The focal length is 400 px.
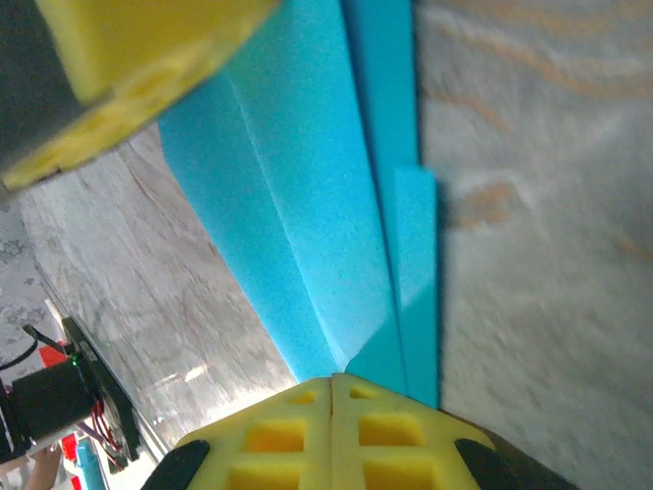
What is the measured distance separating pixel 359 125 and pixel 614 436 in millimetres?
58

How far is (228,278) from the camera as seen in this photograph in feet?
0.408

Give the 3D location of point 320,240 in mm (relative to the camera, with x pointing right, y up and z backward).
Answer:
(-1, 1, -85)

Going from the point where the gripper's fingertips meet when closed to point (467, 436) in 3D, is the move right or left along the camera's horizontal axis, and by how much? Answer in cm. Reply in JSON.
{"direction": "right", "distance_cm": 2.2}

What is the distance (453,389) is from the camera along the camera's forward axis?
7.0 cm

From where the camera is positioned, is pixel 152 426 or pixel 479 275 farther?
pixel 152 426

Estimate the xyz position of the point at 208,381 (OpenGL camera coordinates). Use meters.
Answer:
(-0.050, -0.057, -0.165)

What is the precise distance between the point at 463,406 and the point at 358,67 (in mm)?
61

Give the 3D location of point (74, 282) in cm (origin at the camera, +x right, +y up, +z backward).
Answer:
(-22.9, -3.3, -35.8)

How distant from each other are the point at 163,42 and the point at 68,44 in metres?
0.012

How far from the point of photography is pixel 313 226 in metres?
0.085

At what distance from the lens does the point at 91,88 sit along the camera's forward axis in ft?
0.171

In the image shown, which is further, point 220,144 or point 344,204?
point 220,144

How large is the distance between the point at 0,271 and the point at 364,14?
0.712 m

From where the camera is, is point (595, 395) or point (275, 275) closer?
point (595, 395)

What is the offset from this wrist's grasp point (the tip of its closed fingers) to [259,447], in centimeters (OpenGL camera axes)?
(-1.4, -0.2, 2.1)

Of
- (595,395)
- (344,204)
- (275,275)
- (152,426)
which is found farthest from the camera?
(152,426)

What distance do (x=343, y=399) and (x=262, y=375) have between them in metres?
0.054

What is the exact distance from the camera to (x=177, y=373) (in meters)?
0.197

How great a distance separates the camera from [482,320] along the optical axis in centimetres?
6.2

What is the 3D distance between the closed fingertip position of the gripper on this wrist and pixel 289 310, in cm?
2.4

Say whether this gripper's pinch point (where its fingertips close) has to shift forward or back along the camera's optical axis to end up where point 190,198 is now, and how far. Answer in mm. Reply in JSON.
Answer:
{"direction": "forward", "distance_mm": 35}

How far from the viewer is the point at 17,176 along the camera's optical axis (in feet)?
0.208

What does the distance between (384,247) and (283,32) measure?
44 mm

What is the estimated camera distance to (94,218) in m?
0.236

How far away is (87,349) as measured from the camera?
39.9 cm

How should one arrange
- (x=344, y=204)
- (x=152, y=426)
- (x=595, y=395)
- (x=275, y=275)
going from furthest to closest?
(x=152, y=426), (x=275, y=275), (x=344, y=204), (x=595, y=395)
